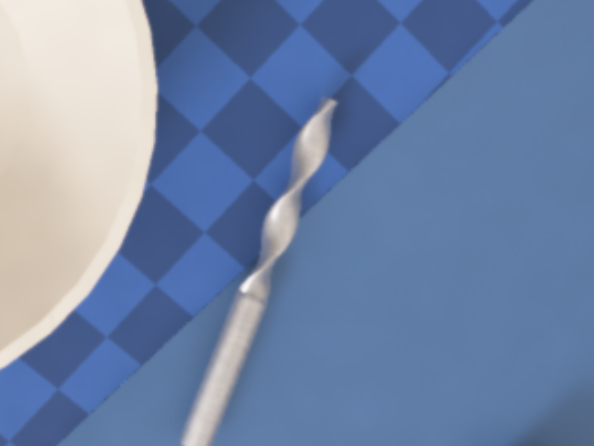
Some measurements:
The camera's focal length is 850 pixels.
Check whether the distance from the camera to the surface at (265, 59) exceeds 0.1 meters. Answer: Yes.
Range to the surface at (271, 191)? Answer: Roughly 0.219 meters.
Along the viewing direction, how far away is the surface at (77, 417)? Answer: Roughly 0.223 meters.
